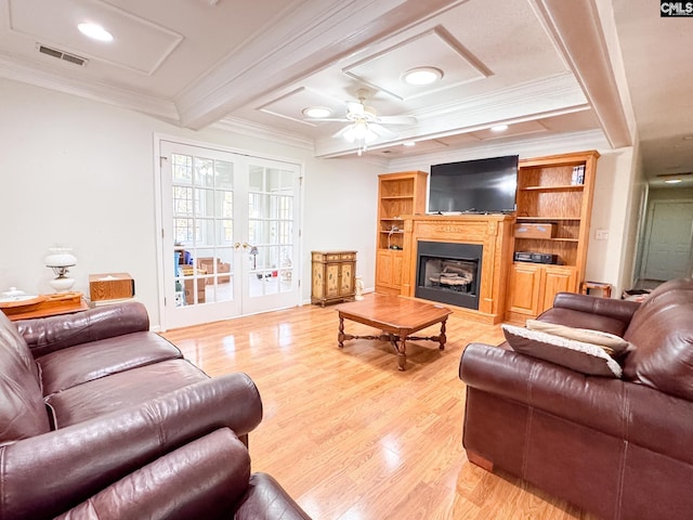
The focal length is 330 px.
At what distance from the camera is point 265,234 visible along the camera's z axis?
15.0 ft

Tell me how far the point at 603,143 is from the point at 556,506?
13.4 feet

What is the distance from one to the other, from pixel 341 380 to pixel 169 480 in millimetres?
1956

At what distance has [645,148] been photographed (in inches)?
207

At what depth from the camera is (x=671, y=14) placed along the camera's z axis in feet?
6.64

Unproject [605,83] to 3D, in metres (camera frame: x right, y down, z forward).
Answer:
(1.81, -1.23, 2.32)

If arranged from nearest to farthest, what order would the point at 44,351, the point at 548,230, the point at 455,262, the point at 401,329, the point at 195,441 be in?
the point at 195,441 → the point at 44,351 → the point at 401,329 → the point at 548,230 → the point at 455,262

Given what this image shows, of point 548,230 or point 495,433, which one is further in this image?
point 548,230

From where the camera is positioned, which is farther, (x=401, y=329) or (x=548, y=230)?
(x=548, y=230)

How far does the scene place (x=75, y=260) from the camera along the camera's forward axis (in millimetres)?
2844

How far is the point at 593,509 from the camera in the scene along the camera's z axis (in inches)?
53.0

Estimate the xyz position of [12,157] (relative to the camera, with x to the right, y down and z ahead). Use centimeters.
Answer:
(-277, -85, 275)

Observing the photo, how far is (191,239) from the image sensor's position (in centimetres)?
387

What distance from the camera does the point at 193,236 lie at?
3881mm

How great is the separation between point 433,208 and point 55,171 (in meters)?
4.45

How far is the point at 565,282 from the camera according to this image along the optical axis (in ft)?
13.1

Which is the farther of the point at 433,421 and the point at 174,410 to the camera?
the point at 433,421

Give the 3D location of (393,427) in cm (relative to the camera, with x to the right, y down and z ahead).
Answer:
(30, 105, 209)

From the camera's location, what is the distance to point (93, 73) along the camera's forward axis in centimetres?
286

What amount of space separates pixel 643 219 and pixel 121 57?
1055cm

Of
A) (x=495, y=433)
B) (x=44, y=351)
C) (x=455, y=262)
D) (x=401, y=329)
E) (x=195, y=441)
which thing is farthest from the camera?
(x=455, y=262)

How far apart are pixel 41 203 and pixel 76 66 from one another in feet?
3.92

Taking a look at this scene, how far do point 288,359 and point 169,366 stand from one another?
4.76 ft
